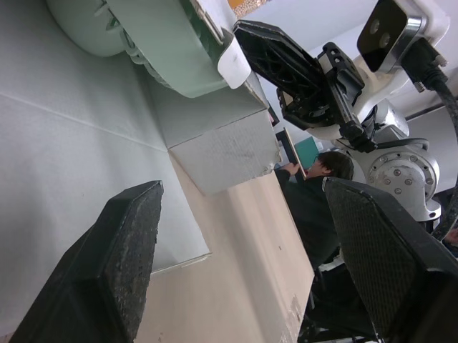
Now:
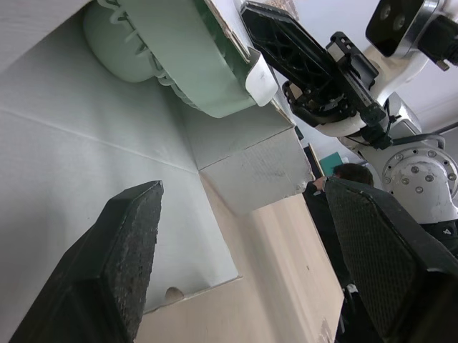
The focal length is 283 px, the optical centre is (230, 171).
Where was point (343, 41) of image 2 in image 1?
[333, 53]
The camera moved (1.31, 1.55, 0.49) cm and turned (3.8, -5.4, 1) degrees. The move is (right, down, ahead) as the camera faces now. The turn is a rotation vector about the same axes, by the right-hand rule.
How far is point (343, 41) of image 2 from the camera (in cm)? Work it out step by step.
Match in image 1: (333, 53)
Lens distortion: small
With the camera's turn undone = (333, 53) rotated by (-3.8, 5.4, -1) degrees = (359, 68)
Parallax in y = 68 - 41 = 27 px
Pixels from centre = 68 - 171 = -103 px
Depth = (focal length * move down - pixels from centre * move ahead) / parallax = (283 * 1.55 - (-103) * 0.49) / 27 = (438.65 - (-50.47)) / 27 = 489.12 / 27 = 18.1 cm
